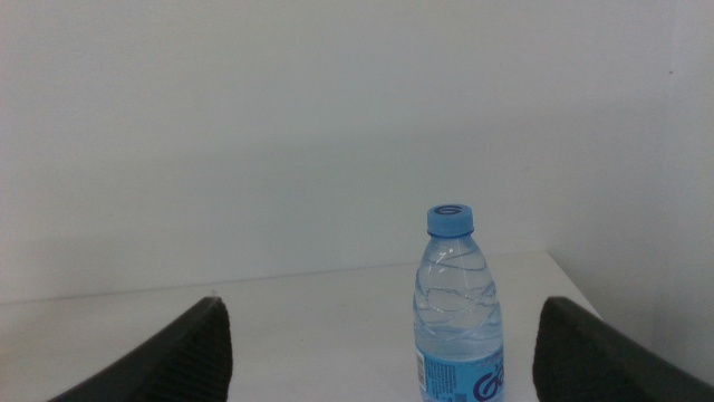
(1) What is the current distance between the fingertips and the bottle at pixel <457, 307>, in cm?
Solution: Approx. 24.5cm
